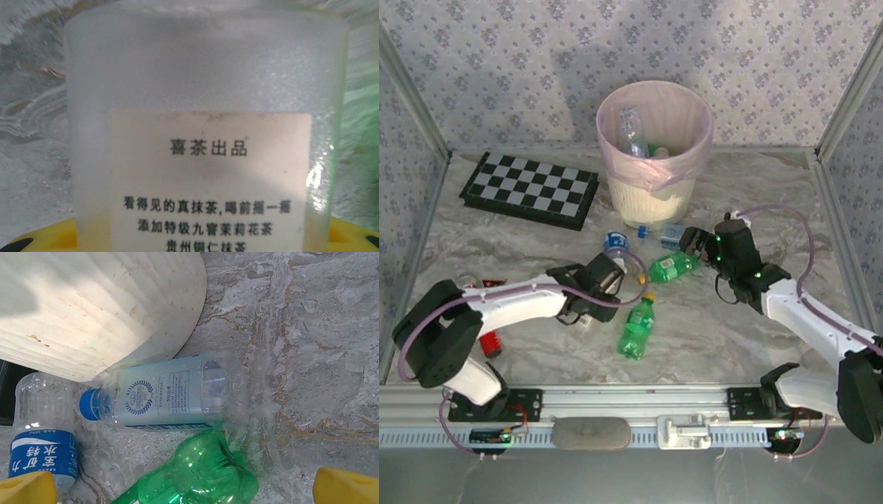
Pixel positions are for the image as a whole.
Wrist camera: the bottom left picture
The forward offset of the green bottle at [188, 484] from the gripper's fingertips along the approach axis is 5.9 cm.
